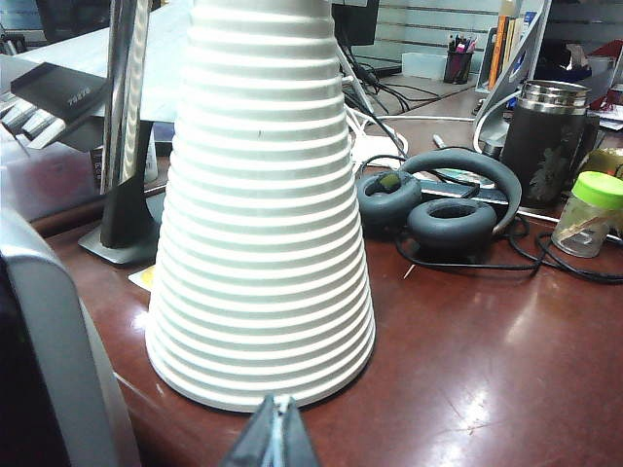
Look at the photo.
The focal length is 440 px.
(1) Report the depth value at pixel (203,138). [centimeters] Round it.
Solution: 23 cm.
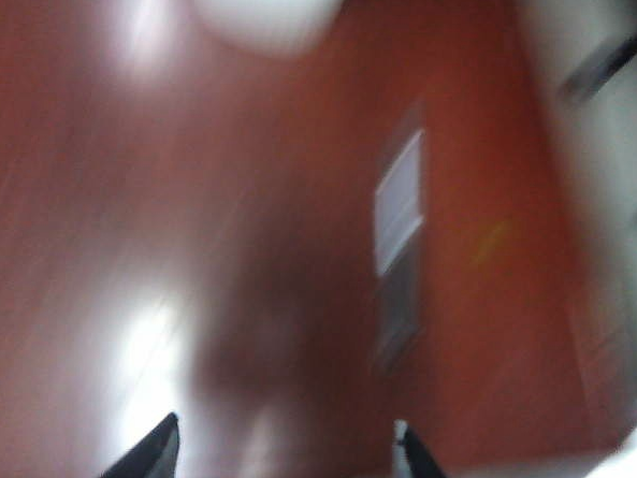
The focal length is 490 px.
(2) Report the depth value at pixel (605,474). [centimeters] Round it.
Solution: 27 cm.
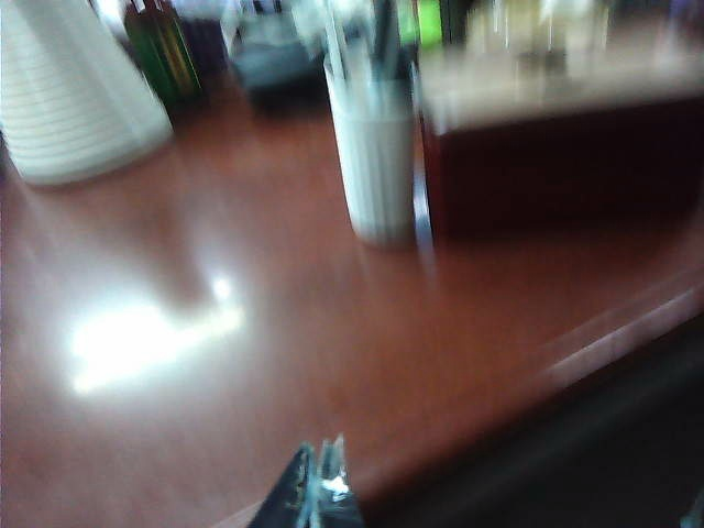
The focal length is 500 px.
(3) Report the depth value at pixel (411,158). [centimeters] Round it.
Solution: 30 cm.
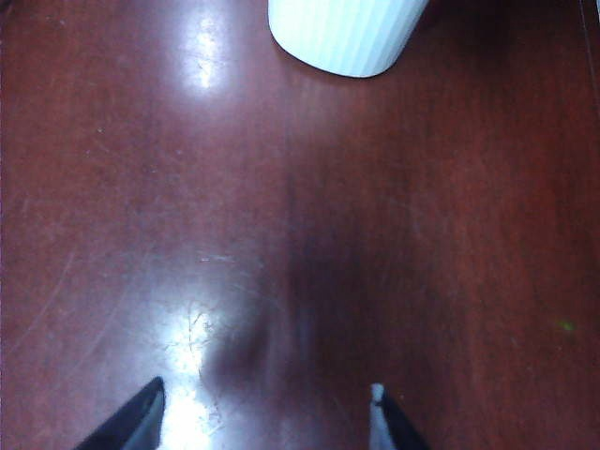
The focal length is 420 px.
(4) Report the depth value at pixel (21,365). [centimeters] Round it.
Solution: 22 cm.
